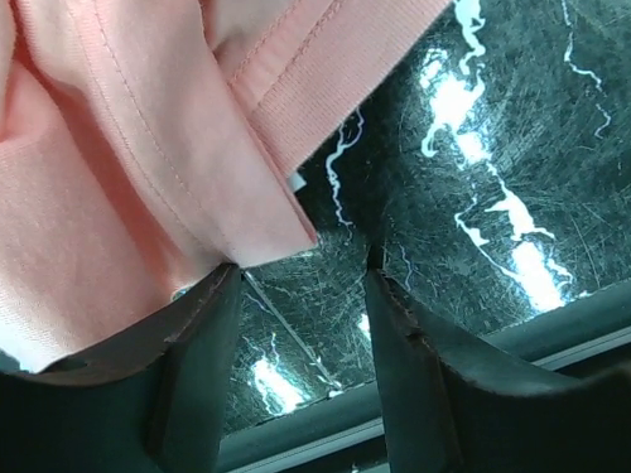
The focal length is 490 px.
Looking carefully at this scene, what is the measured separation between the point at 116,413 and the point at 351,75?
3.43 inches

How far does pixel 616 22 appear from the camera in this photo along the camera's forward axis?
0.112 meters

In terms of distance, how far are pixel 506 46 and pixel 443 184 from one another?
0.038m

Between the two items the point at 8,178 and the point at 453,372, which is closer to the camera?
the point at 453,372

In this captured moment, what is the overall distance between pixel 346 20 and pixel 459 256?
0.076 meters

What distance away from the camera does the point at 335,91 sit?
4.61 inches

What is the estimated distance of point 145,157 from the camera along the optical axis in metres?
0.115

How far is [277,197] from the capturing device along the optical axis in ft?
0.418

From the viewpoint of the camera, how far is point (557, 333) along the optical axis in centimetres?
16.8

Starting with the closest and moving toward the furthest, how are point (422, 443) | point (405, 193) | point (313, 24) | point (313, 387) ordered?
point (422, 443), point (313, 24), point (405, 193), point (313, 387)

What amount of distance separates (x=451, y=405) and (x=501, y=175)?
82 millimetres

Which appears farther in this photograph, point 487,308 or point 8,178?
point 487,308

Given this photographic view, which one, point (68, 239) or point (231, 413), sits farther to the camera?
point (231, 413)

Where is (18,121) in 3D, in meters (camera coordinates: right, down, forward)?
(-0.060, -0.023, 0.097)

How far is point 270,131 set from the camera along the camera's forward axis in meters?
0.123

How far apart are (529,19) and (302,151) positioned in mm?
62

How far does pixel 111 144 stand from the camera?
11.5 cm

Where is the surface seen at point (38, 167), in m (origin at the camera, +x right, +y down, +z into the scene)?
(-0.058, -0.014, 0.101)

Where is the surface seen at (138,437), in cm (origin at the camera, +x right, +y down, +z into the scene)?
(-2.4, 2.7, 6.7)

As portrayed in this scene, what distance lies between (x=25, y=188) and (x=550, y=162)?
0.127 meters

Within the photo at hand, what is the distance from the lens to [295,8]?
10.7 cm

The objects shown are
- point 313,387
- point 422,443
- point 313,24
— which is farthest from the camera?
point 313,387

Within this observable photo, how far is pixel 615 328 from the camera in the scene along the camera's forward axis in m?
0.168
